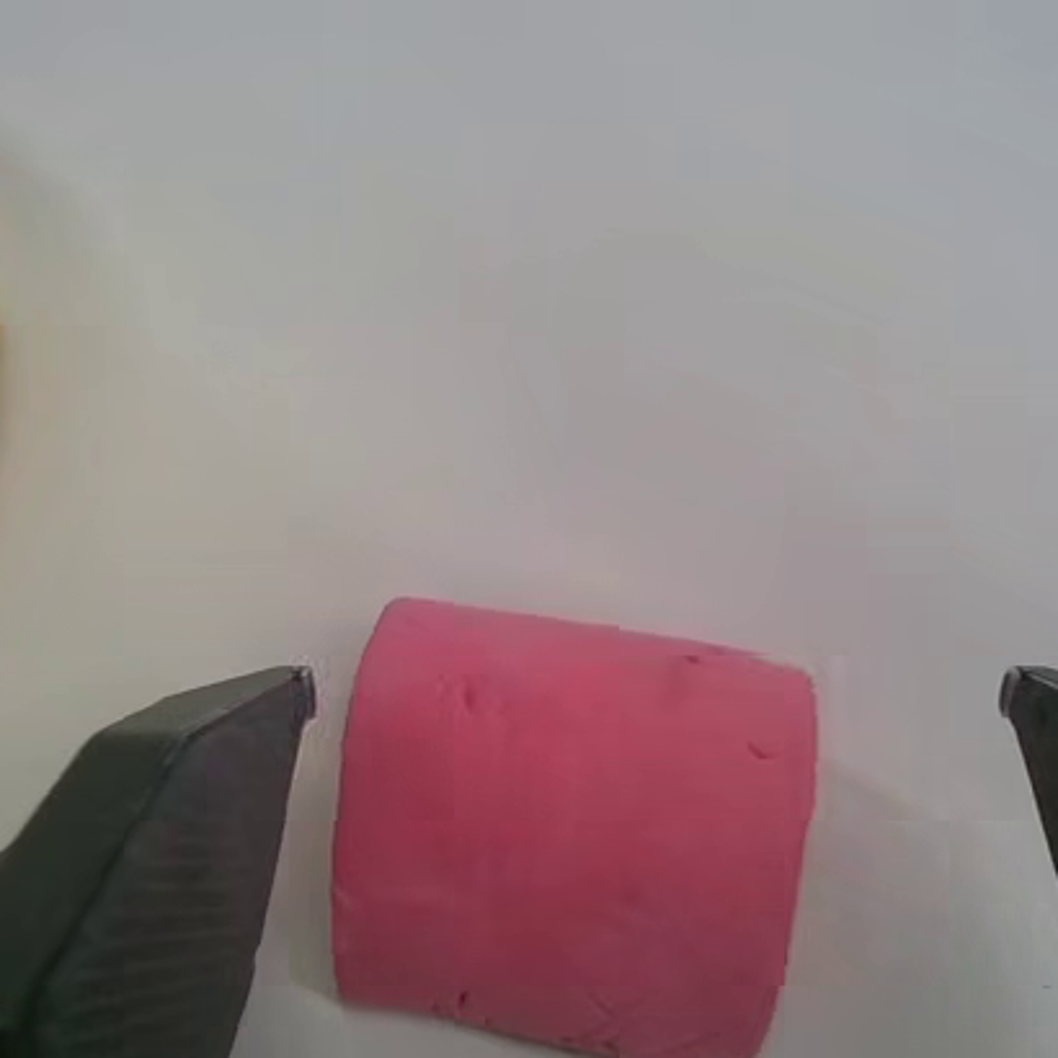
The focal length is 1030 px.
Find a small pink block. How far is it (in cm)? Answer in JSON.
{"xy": [576, 832], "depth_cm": 9.4}
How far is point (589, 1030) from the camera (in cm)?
9.7
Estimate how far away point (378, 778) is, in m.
0.096
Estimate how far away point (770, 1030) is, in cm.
10.6
